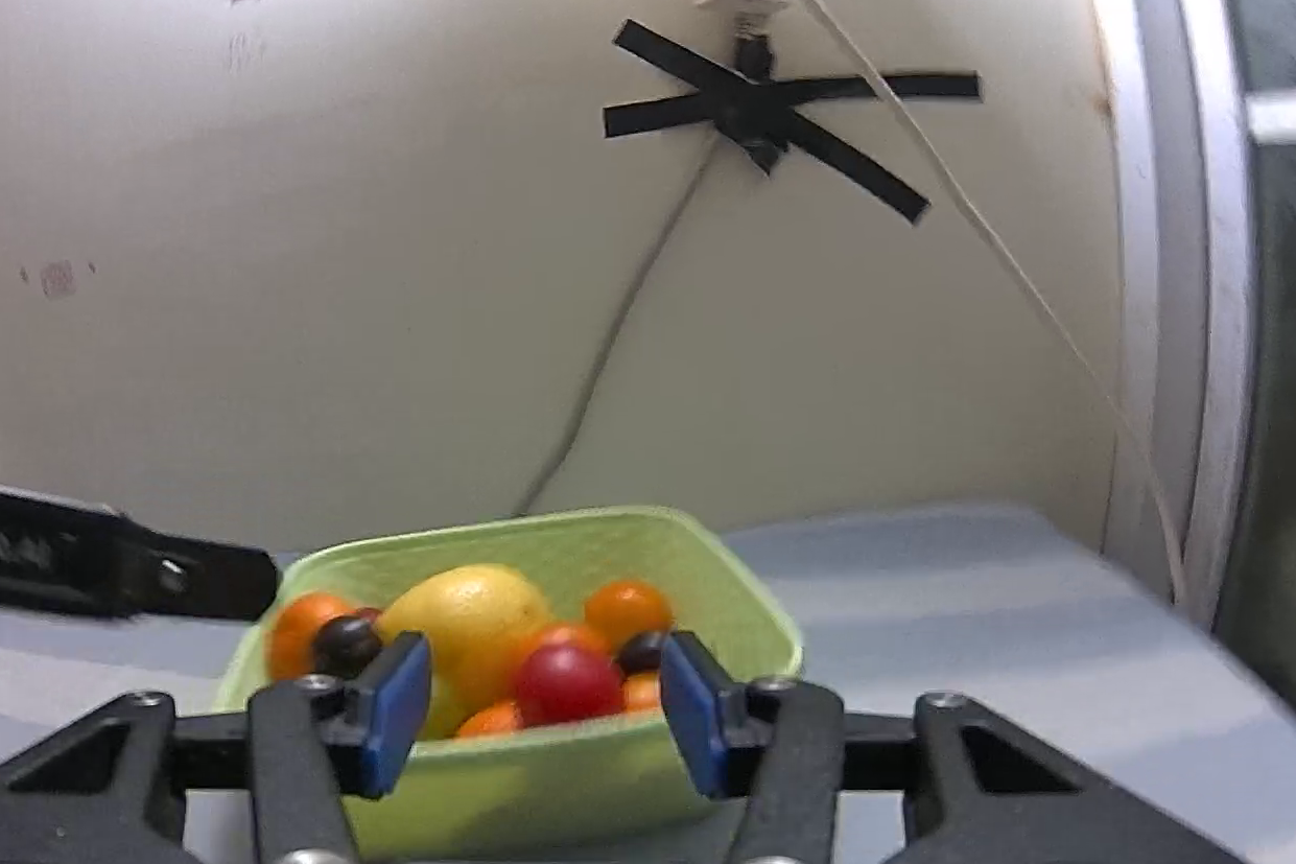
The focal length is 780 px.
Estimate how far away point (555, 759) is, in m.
0.184
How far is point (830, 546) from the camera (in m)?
0.412
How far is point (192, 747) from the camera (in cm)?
8.4
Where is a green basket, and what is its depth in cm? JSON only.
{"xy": [755, 621], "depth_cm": 23.9}
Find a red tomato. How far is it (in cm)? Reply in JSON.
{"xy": [569, 683], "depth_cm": 19.5}
